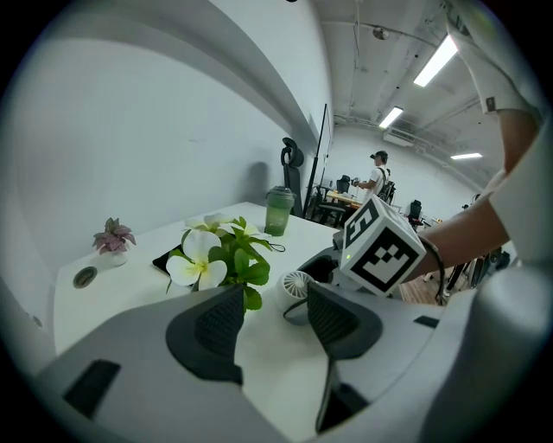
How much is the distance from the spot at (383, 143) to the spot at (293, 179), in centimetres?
476.7 cm.

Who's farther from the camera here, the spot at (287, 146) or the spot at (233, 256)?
The spot at (287, 146).

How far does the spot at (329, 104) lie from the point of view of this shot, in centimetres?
208.2 cm.

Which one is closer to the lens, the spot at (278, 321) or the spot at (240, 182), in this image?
The spot at (278, 321).

